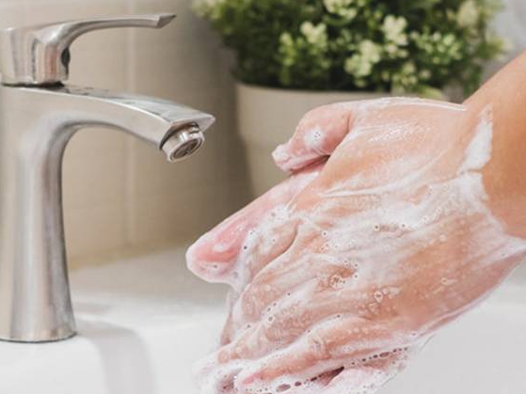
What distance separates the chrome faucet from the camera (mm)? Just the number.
1119

